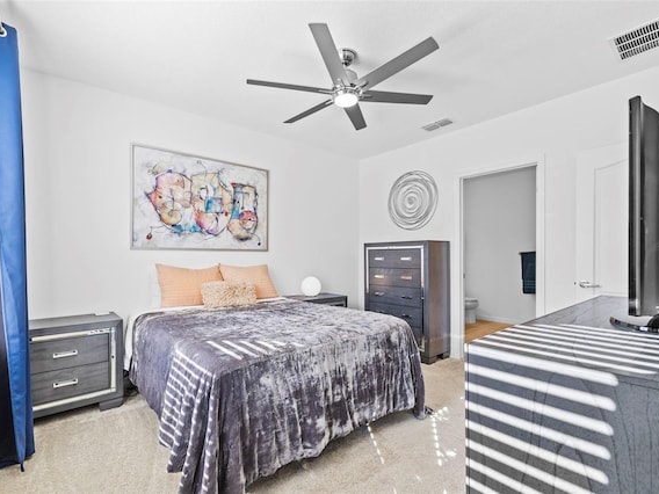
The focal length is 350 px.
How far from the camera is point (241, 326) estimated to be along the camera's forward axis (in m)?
2.37

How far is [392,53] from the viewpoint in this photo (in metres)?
2.45

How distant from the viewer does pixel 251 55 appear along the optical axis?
2.49m

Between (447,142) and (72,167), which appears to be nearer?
(72,167)

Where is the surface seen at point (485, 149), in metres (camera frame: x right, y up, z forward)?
(1.66, 1.04, 3.74)

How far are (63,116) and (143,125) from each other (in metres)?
0.59

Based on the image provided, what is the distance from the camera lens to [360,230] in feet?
16.8

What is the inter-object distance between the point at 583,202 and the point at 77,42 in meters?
3.98

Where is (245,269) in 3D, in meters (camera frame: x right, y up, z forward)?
(-0.88, -0.24, 3.70)

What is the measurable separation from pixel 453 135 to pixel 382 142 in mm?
834

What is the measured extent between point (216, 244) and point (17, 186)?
1772 millimetres

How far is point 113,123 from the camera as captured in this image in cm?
311

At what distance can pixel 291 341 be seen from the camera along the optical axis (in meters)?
2.02

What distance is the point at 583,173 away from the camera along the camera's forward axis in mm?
2935

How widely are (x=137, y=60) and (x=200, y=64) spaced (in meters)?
0.45

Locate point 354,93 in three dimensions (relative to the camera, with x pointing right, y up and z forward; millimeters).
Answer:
(161, 991, 2276)

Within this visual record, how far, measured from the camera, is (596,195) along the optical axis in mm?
2855

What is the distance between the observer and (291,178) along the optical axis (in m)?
4.35

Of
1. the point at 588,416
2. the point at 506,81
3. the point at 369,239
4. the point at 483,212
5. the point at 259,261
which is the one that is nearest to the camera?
the point at 588,416

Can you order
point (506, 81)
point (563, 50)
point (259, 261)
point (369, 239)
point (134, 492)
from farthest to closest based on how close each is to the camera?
point (369, 239) → point (259, 261) → point (506, 81) → point (563, 50) → point (134, 492)

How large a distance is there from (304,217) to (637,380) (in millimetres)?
3991

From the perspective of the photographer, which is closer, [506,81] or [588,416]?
[588,416]

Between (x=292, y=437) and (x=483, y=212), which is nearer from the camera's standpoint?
(x=292, y=437)
